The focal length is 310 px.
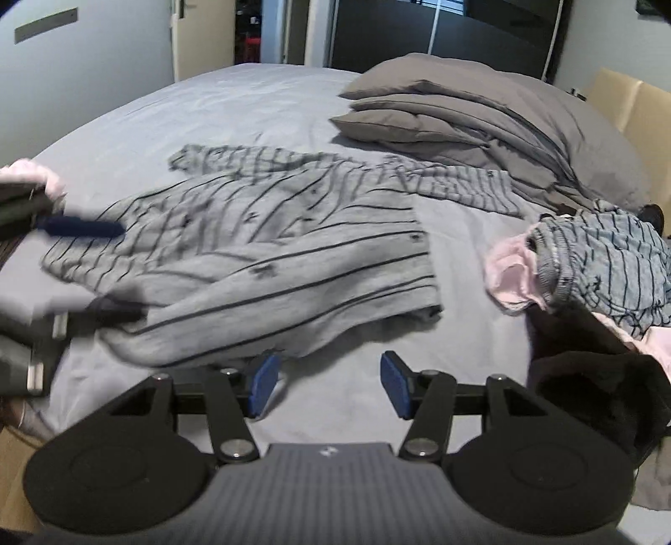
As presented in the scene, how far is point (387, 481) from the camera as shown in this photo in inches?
1.84

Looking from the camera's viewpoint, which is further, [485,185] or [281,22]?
[281,22]

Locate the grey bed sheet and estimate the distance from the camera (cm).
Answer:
(235, 105), 78.2 cm

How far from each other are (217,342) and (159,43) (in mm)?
2373

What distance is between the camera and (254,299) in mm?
225

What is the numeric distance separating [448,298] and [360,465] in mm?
331

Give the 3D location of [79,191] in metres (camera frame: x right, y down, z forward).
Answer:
(-0.489, -0.176, 0.439)

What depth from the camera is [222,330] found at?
212 mm

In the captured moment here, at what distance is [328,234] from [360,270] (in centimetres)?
4.4

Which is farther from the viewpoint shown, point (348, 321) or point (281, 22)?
point (281, 22)

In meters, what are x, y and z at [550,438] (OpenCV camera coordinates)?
(0.048, 0.034, 0.050)

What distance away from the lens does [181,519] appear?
0.113ft

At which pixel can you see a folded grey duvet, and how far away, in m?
(461, 122), 0.580 m

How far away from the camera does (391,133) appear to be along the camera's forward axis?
0.599m

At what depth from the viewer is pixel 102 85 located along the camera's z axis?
4.016 feet

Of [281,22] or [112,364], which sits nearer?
[112,364]

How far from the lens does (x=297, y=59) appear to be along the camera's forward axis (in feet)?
10.856

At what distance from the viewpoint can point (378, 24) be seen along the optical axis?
1804mm

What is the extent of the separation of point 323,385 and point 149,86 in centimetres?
233.5
